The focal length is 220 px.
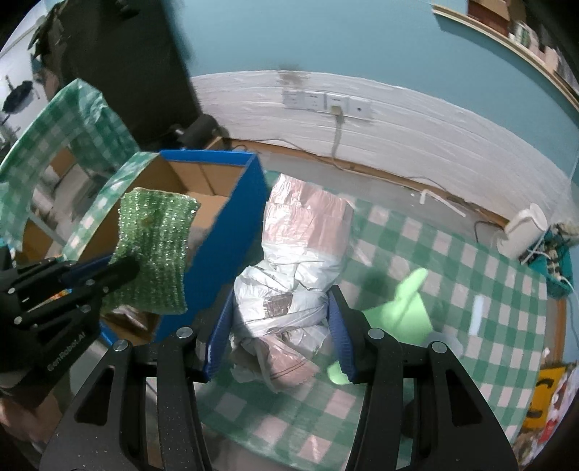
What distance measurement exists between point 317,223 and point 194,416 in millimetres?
100

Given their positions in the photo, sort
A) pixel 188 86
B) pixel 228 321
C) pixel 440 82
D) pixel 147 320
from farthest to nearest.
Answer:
pixel 188 86 → pixel 440 82 → pixel 147 320 → pixel 228 321

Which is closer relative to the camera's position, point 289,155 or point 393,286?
point 393,286

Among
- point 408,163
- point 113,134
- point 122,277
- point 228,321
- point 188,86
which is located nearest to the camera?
point 228,321

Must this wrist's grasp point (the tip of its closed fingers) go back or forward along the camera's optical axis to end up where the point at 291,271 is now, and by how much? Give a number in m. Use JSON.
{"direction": "back", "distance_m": 0.020}

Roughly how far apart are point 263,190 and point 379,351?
0.299 m

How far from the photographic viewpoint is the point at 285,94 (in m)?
0.743

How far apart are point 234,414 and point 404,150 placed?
2.964 feet

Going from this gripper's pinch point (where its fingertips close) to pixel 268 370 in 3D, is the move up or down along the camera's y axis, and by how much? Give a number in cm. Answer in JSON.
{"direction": "down", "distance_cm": 2.8}

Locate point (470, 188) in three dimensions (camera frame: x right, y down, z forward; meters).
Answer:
(0.765, -0.187, 0.643)

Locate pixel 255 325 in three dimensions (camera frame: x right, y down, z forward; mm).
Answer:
(-12, 43, 99)

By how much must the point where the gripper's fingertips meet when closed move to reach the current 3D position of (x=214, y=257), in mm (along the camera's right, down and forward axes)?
(-77, -10, 119)

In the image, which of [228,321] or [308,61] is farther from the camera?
[308,61]

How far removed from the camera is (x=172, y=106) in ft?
2.708

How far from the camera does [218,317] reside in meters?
0.085

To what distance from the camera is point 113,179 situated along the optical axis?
502 mm

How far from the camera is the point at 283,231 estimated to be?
114mm

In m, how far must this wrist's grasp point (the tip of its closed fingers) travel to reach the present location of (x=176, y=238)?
0.102

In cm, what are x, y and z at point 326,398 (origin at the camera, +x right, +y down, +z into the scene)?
(5.8, 20.3, 21.9)

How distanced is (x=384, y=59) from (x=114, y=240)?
32.60 inches

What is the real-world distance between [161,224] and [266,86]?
2.693 feet

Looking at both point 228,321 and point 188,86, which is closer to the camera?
point 228,321

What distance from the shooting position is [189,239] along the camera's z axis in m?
0.344

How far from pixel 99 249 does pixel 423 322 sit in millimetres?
519

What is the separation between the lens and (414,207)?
0.766m

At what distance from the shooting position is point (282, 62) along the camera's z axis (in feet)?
2.054

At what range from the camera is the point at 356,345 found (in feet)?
0.227
